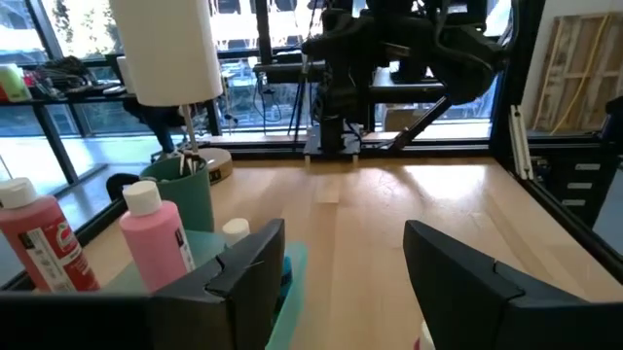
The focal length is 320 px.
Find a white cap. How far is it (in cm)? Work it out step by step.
Position in the image: (18, 193)
Opposite edges: (18, 178), (18, 207)
Size in pixels = 207 - 178 = 29 px
Actual size ~ 2.9 cm
Distance from the camera = focal length * actual size / size in pixels = 320 * 2.9 / 29 = 32.0 cm
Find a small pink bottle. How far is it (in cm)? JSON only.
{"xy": [150, 223], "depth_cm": 27.3}
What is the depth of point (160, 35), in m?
0.514
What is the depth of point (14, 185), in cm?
30.3
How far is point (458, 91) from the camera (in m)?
0.378
